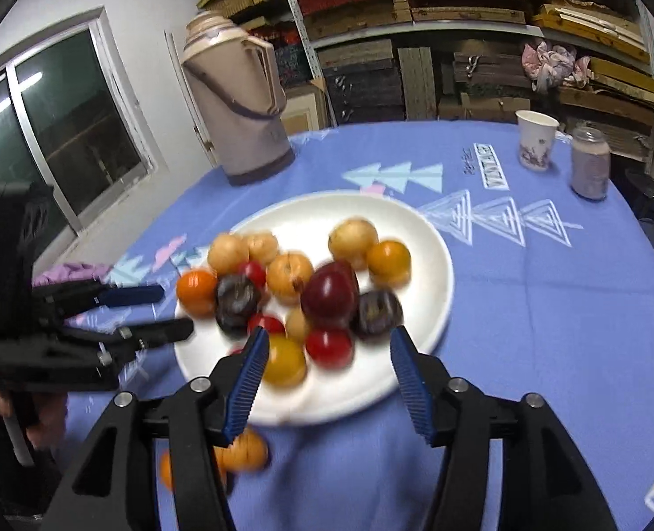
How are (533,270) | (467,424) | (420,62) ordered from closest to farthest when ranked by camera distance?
(467,424) → (533,270) → (420,62)

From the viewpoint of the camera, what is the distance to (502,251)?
23.0 centimetres

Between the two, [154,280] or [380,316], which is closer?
[380,316]

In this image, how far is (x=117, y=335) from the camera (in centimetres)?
11.3

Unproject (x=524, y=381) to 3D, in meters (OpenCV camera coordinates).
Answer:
(0.139, 0.082, 0.142)

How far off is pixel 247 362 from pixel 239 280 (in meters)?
0.130

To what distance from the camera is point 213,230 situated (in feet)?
1.362

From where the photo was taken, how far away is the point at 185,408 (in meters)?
0.063

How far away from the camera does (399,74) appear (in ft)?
3.473

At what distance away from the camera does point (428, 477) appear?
0.397 feet

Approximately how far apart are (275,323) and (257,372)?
105 mm

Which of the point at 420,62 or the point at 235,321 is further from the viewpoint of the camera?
the point at 420,62

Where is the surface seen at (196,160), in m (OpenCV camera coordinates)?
(-0.773, -0.618, 1.402)

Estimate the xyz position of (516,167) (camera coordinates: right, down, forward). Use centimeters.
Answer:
(29.6, -15.4, 33.3)

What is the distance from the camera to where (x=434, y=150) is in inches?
16.72

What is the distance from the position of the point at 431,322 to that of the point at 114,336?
0.644 ft

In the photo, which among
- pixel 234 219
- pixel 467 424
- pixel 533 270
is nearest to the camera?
pixel 467 424

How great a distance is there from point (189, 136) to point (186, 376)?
1573mm

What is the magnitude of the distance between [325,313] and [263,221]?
190 mm

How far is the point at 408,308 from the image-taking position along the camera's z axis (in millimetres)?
210

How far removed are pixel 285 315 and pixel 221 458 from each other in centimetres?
13.7

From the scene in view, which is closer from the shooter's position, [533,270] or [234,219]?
[533,270]

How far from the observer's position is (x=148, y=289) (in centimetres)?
19.2
